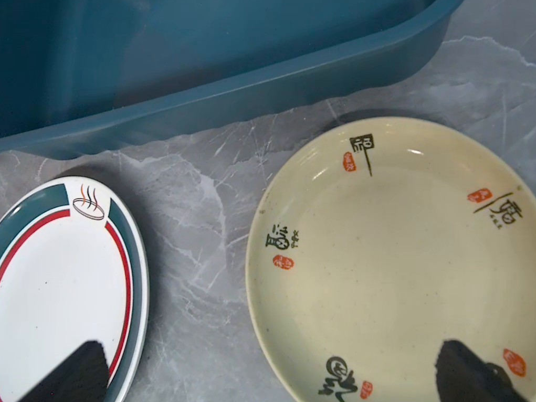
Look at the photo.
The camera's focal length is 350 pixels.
how far in front of the tool tip is the cream plate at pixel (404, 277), along the approach
Answer in millimeters. Tell me briefly. Answer: That'd be 80 millimetres.
which way to nudge the arm for the cream plate, left or right
Tell me briefly. Answer: Pretty sure it's right.
